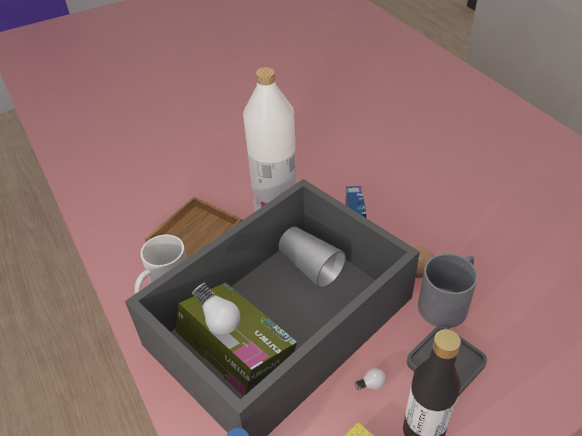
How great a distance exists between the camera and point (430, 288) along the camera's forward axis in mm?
919

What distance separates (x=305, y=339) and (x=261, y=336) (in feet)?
0.337

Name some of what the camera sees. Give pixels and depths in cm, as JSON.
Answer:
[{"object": "bottle", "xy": [269, 140], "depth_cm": 100.7}, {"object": "bulb", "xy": [371, 380], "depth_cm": 87.1}, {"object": "box", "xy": [238, 347], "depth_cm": 85.6}]

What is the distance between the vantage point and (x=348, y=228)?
40.01 inches

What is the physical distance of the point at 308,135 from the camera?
1.353 meters

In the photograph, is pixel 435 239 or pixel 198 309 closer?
pixel 198 309

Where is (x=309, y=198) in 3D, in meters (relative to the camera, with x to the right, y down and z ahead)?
(0.034, -0.034, 1.056)

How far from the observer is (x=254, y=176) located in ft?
3.562

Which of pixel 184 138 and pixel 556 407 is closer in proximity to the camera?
pixel 556 407

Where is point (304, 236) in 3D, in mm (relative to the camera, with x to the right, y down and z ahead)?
(24, 32, 1030)

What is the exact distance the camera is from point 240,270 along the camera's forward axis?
1038mm

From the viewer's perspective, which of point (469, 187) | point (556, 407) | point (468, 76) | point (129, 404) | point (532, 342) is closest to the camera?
point (556, 407)

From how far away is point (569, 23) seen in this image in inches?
82.36

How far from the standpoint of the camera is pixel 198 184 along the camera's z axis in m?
1.247

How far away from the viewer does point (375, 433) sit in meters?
0.841

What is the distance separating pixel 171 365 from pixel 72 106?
2.802 feet

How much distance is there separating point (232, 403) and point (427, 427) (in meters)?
0.261

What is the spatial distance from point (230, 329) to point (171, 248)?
23.0 centimetres
